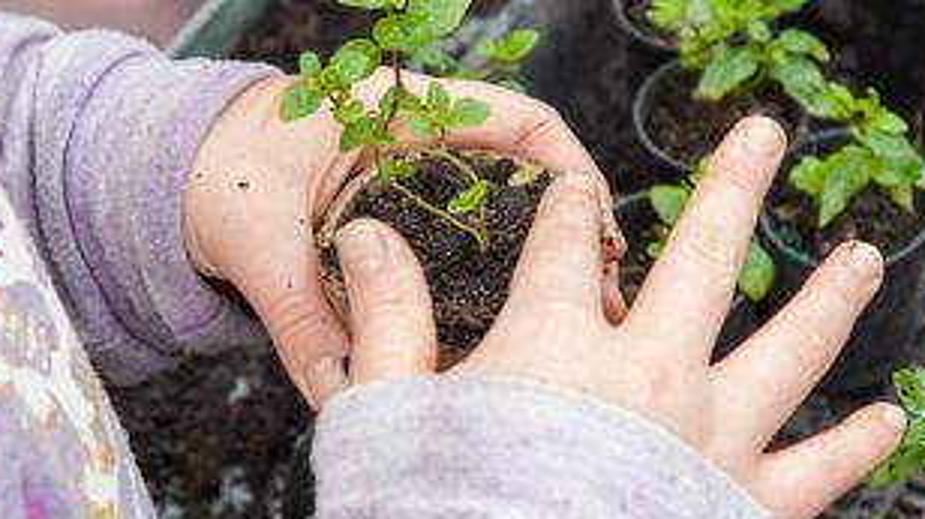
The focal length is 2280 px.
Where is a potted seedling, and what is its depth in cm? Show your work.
Position in the image: (854, 208)
Opposite edges: (842, 85), (869, 385)
Size in the image = sqrt((869 - 842)^2 + (385 - 85)^2) = 301 px
Actual size ≈ 10.4 cm
Depth = focal length * actual size / size in the image = 2280 * 10.4 / 301 = 78.8 cm
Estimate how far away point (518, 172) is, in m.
0.607
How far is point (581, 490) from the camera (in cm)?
47.3
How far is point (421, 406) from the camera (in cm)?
48.8
